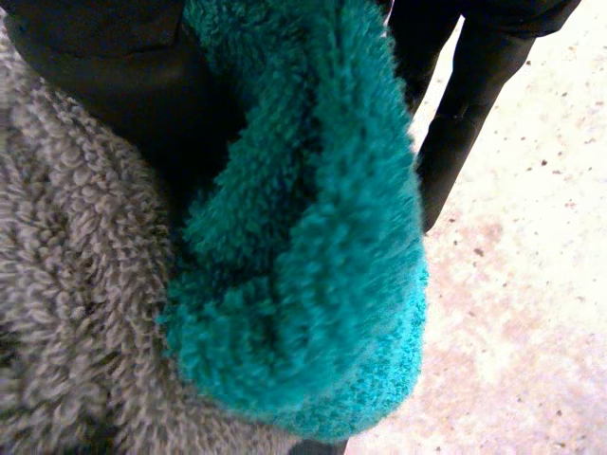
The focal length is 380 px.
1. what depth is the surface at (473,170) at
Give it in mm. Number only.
487
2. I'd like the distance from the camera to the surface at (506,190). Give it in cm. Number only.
48.3
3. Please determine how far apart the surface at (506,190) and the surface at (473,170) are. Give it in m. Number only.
0.050
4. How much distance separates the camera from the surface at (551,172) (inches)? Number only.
18.9
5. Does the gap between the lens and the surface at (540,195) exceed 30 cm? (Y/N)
Y.
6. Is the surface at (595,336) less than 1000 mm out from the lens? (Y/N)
Y.
